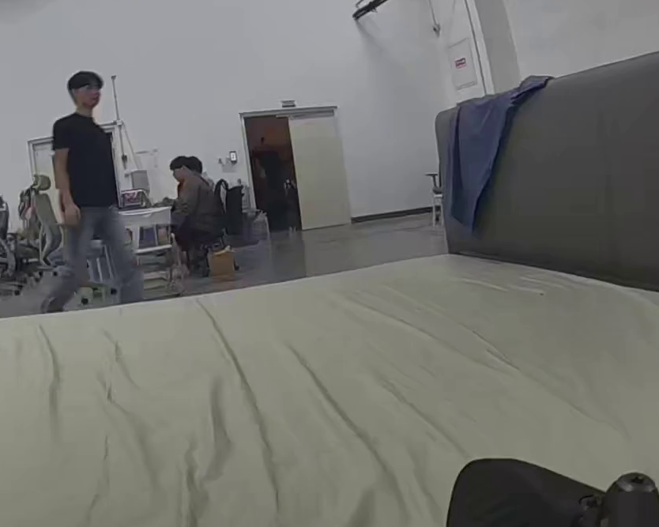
Order the point at (116,329) and the point at (340,360) by distance to the camera: which is closest? Format: JSON
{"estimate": "point at (340,360)"}
From this vantage point, how far off is the point at (160,164) (millimetres)? Format: JSON
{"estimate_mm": 6561}
What depth does the camera see the point at (393,466) at (millimetres)? Format: JSON
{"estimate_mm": 466}
Is the separation between the point at (530,294) and the camera under 1700 millimeters? Format: JSON
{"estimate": true}
